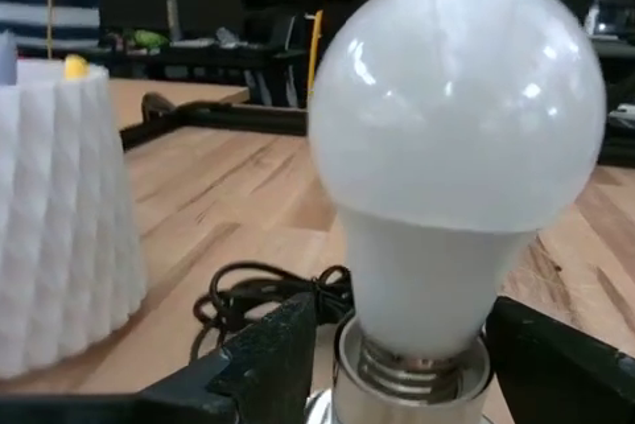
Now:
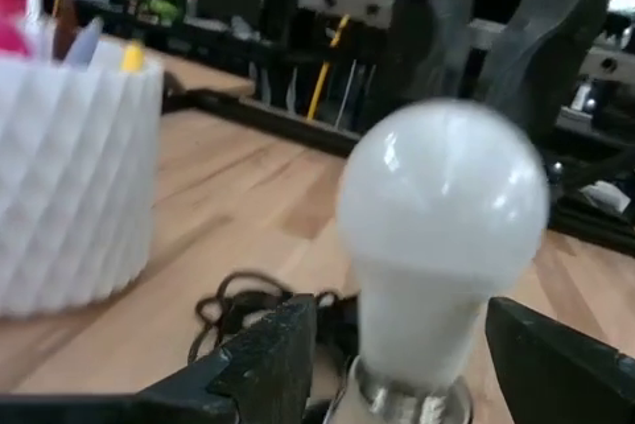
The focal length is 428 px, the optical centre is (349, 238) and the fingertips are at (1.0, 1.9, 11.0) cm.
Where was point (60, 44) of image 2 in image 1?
out of view
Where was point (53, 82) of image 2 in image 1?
out of view
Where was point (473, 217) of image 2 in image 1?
[494, 121]
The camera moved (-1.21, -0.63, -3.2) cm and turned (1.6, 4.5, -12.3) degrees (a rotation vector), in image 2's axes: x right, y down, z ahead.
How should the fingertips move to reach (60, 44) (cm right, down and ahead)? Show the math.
Same point in image 1: out of view, so can't triangulate
Depth by eye ≈ 18.8 cm
Right of the camera ≈ -12.9 cm
Down from the camera ≈ -8.6 cm
From the fingertips = (right, down, depth) - fingertips = (-12.9, -8.6, 18.8) - (1.0, 1.9, 11.0) = (-13.9, -10.5, 7.8) cm
Between the fingers? no
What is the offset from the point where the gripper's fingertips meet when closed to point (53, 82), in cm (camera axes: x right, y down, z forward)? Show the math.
Same point in image 1: out of view, so can't triangulate
Depth by eye ≈ 16.3 cm
Right of the camera = (x - centre x) × depth / focal length = (53 - 349) × 16.3 / 428 = -11.3 cm
Down from the camera = (y - centre y) × depth / focal length = (82 - 238) × 16.3 / 428 = -5.9 cm
From the fingertips = (right, down, depth) - fingertips = (-11.3, -5.9, 16.3) - (1.0, 1.9, 11.0) = (-12.3, -7.8, 5.3) cm
Between the fingers? no
